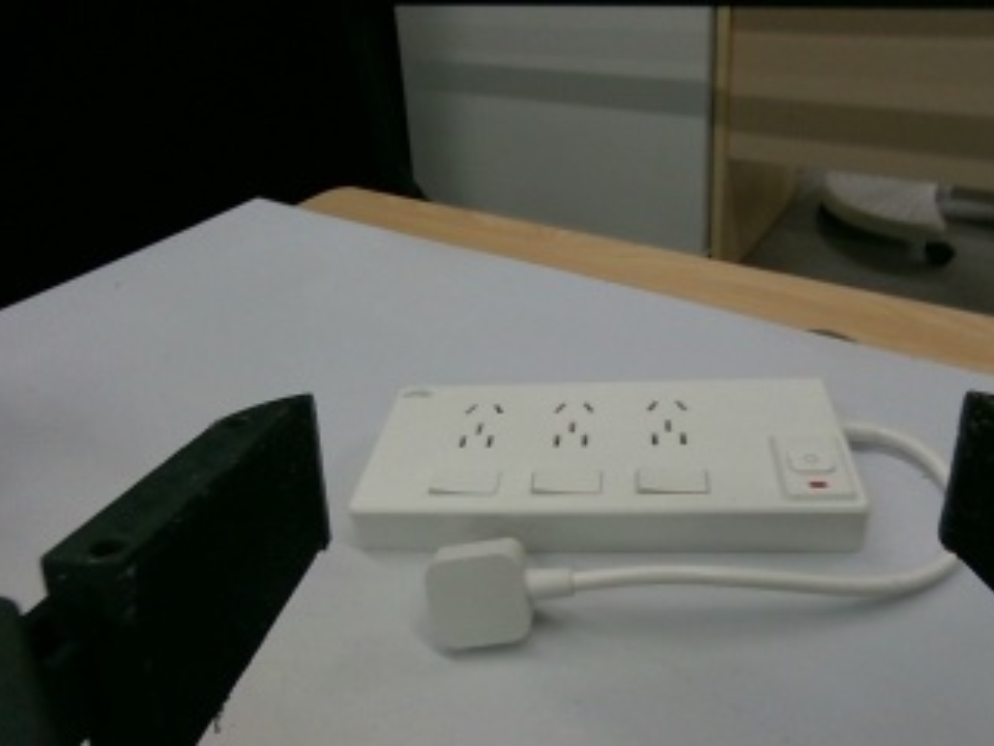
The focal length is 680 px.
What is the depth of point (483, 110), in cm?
171.8
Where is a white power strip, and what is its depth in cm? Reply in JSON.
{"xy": [672, 464], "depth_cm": 28.9}
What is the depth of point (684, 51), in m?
1.40
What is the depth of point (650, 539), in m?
0.28
